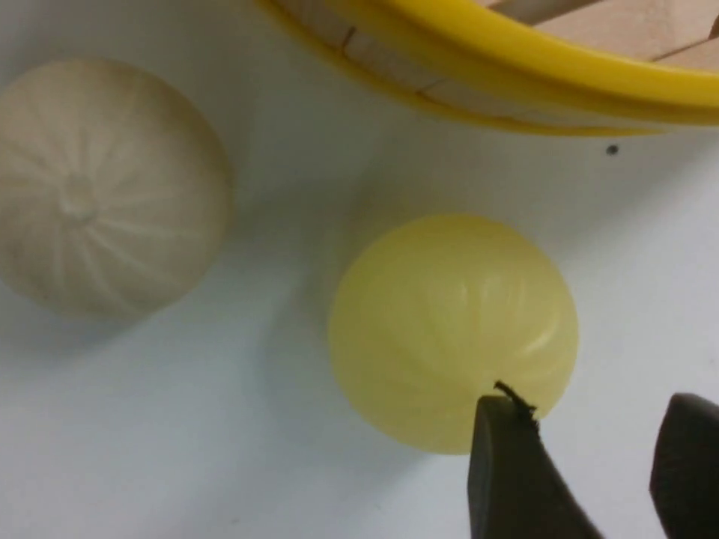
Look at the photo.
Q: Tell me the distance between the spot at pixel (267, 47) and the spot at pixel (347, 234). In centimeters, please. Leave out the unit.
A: 4.7
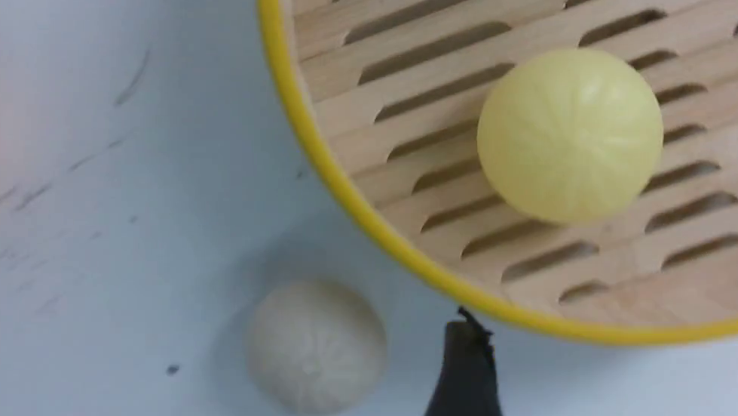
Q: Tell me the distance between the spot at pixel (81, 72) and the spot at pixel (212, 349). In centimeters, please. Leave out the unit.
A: 11.5
